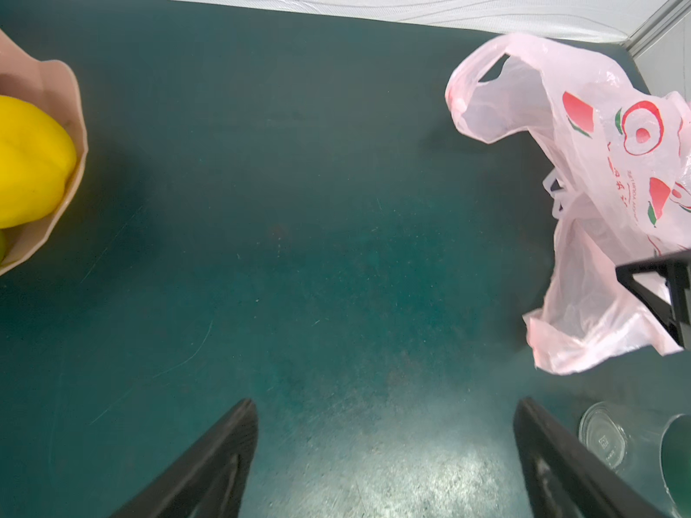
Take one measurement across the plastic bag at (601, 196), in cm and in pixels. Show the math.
True span ≈ 30.3 cm
Edge pixels: (548, 40), (651, 344)
Apparent span = √((651 - 548)² + (344 - 40)²) = 321 px
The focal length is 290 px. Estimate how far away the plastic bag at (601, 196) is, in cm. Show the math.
Depth = focal length × true span / apparent span = 290 × 30.3 / 321 = 27.4 cm
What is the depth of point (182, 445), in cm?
24.1
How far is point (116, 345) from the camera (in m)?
0.248
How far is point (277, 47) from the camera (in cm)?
37.7
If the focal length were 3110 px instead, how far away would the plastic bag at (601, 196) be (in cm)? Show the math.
Depth = focal length × true span / apparent span = 3110 × 30.3 / 321 = 293.6 cm
